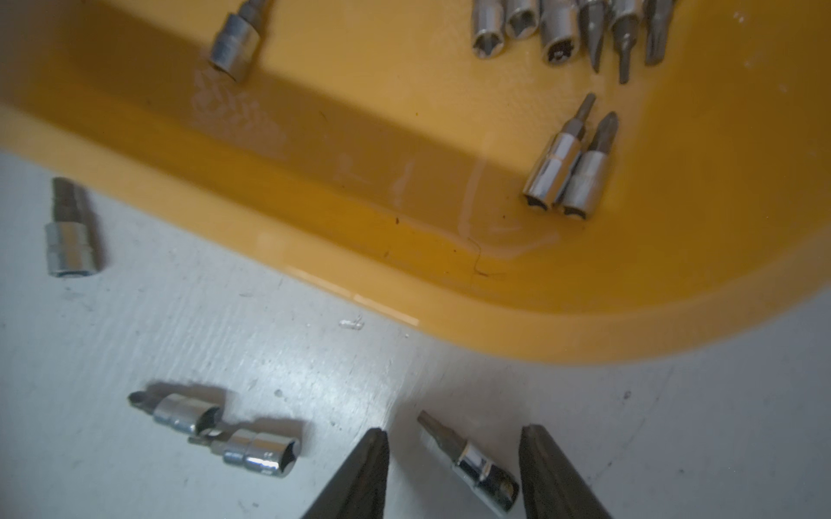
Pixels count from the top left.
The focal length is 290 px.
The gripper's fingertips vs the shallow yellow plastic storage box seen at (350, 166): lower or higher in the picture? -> lower
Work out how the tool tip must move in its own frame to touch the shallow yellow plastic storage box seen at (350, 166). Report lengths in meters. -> left by 0.032 m, up by 0.071 m and forward by 0.045 m
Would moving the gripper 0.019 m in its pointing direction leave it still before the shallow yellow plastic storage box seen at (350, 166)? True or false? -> true
